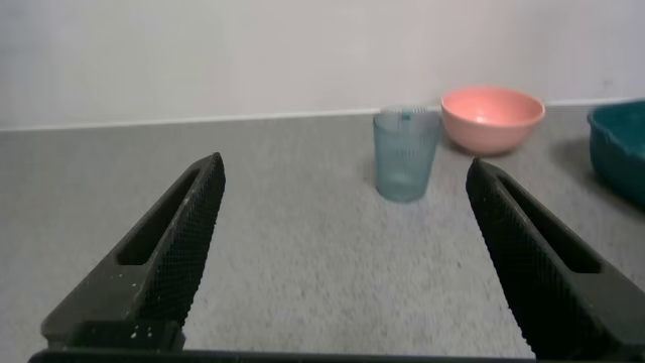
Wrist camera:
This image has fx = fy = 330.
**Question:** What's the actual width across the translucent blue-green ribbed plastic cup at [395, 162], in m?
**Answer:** Close to 0.073 meters.

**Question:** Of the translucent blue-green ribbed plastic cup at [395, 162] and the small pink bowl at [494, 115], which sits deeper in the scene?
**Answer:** The small pink bowl is farther.

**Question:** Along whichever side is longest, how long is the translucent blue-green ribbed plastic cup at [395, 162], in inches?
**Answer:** Around 5.1 inches, longest side.

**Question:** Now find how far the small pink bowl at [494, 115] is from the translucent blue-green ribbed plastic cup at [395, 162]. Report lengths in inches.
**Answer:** Looks like 10.6 inches.

